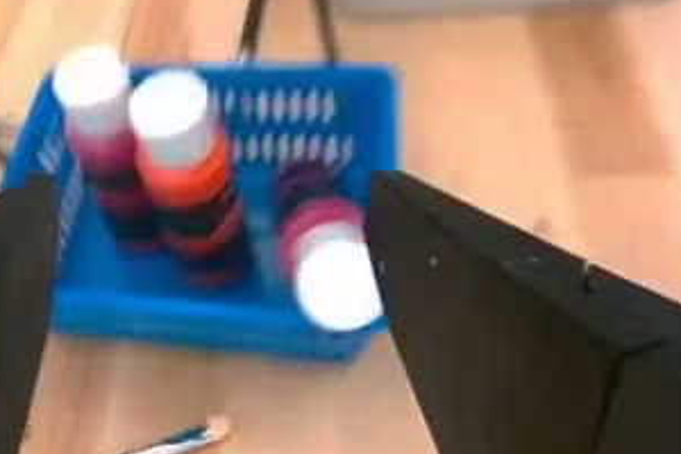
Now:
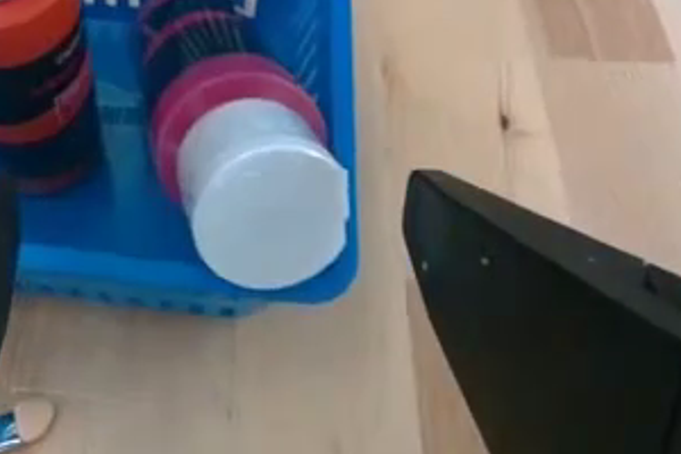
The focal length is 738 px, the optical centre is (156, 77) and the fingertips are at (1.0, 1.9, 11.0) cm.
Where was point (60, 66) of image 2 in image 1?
[221, 205]
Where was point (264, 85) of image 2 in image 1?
[340, 212]
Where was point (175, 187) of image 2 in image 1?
[291, 273]
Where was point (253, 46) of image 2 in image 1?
[338, 188]
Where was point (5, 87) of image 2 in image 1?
[189, 218]
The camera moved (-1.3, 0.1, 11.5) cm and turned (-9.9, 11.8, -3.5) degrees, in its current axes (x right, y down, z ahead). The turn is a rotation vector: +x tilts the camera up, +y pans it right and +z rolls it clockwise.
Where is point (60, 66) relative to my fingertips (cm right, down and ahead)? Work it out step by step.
In image 1: (221, 205)
Lens distortion: small
With the camera's turn undone = (221, 205) rotated by (9.9, -11.8, 3.5) degrees = (64, 75)
Shift in y = 75 - 66 = 9 px, too small to triangulate
Depth ~ 15.9 cm
Right of the camera = (x - centre x) * depth / focal length = (60 - 156) * 15.9 / 738 = -2.1 cm
Down from the camera = (y - centre y) * depth / focal length = (66 - 77) * 15.9 / 738 = -0.2 cm
From the fingertips = (right, down, depth) - fingertips = (-2.1, -0.2, 15.9) - (1.0, 1.9, 11.0) = (-3.1, -2.1, 4.9) cm
Would the fingertips close on that exact spot? no
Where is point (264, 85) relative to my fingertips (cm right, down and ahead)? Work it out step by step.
In image 1: (340, 212)
Lens distortion: small
With the camera's turn undone = (340, 212) rotated by (9.9, -11.8, 3.5) degrees = (178, 87)
Shift in x = 178 - 264 = -86 px
Pixels from centre = 178 - 156 = 22 px
Depth = (focal length * move right - pixels from centre * move ahead) / shift = (738 * (-1.3) - 22 * 11.5) / (-86) = (-959.4 - 253) / (-86) = -1212.4 / (-86) = 14.1 cm
Right of the camera = (x - centre x) * depth / focal length = (264 - 156) * 14.1 / 738 = 2.1 cm
Down from the camera = (y - centre y) * depth / focal length = (85 - 77) * 14.1 / 738 = 0.2 cm
From the fingertips = (right, down, depth) - fingertips = (2.1, 0.2, 14.1) - (1.0, 1.9, 11.0) = (1.1, -1.7, 3.1) cm
Would the fingertips close on that exact spot? no
